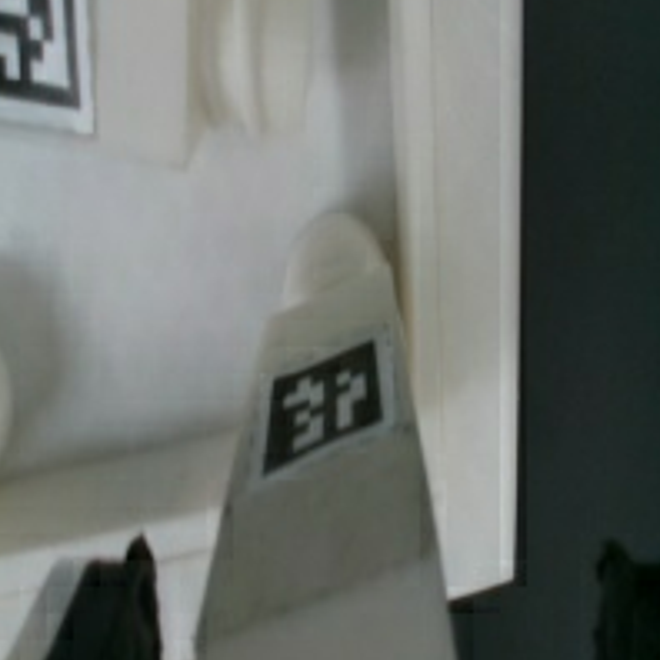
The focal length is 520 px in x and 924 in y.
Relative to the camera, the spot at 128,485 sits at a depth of 6 inches.
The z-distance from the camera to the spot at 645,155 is 6 inches.
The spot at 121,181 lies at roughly 6 inches from the camera.
